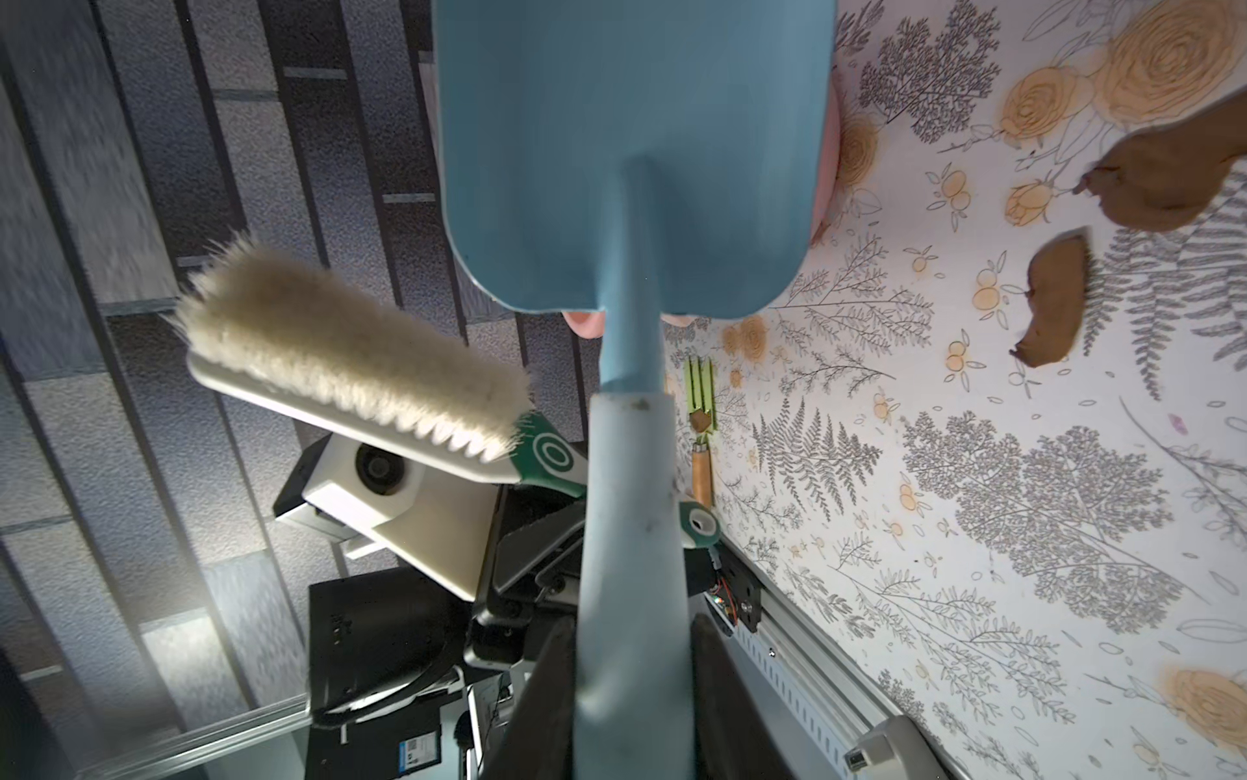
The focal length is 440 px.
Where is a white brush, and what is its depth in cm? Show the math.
Pixel: (296, 345)
Edge pixels: (364, 441), (411, 316)
Apparent size = √((411 − 364)² + (441 − 316)²) = 134 px
Actual size ≈ 3.5 cm
Distance from the camera = focal length × actual size ÷ apparent size = 440 × 3.5 ÷ 134 = 11.5 cm
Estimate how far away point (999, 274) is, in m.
0.223
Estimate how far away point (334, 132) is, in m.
0.606
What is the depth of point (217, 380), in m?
0.108
